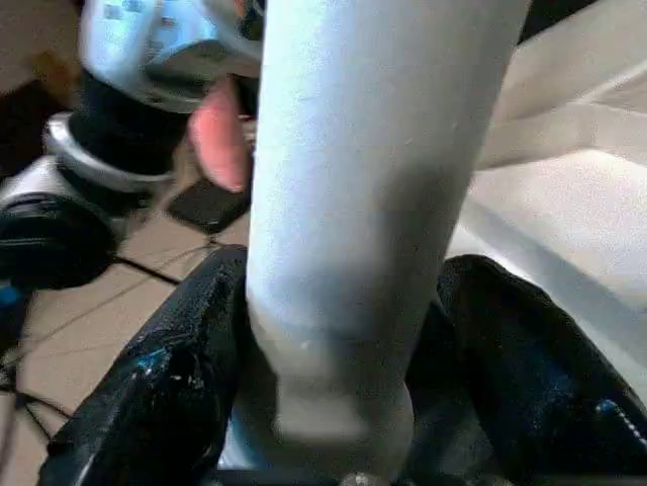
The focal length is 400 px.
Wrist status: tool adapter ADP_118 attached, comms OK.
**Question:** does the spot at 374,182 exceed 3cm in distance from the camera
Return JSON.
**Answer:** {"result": true}

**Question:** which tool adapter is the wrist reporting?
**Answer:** ADP_118

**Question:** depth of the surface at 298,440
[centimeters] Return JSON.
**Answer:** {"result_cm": 8.6}

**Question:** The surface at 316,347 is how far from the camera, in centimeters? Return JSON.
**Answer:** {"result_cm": 7.8}

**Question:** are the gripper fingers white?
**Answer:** No, they're black.

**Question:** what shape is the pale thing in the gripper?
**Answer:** It's a long cylinder.

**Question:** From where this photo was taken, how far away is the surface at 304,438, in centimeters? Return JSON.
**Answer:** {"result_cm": 8.6}

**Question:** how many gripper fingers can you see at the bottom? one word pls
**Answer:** Two

